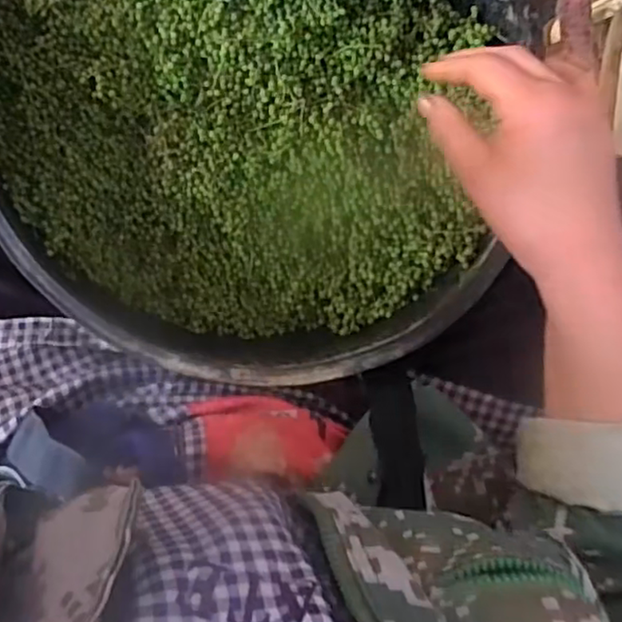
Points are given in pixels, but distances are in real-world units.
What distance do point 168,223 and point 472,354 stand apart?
14.03 inches

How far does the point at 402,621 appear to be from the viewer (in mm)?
237

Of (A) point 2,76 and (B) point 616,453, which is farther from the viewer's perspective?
(A) point 2,76

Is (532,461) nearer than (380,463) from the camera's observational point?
Yes

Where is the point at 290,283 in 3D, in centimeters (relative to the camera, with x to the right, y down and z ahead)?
(-1.9, -2.5, 53.0)

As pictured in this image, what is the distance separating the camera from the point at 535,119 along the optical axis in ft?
1.018

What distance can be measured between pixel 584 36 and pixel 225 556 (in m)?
0.432

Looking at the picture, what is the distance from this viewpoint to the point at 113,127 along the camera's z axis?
1.580ft

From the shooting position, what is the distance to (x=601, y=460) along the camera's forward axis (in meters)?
0.354

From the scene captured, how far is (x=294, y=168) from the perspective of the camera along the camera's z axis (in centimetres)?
50.6

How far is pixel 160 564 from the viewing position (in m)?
0.226

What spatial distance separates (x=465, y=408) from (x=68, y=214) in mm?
324

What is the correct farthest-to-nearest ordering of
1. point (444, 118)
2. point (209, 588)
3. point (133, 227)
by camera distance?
1. point (133, 227)
2. point (444, 118)
3. point (209, 588)

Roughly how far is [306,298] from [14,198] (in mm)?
238

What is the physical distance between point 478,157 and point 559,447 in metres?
0.159

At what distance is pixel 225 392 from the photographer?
444 mm

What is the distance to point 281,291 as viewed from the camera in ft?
1.745

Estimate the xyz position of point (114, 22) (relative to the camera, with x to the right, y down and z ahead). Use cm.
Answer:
(-15.2, -22.4, 45.8)

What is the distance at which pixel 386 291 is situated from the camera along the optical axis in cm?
51.7

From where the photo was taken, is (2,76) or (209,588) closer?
(209,588)

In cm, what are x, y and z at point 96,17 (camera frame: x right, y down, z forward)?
(-16.5, -22.6, 45.3)

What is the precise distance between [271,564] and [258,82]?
0.376 meters

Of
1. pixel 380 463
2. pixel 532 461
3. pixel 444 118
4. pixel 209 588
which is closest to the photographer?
pixel 209 588
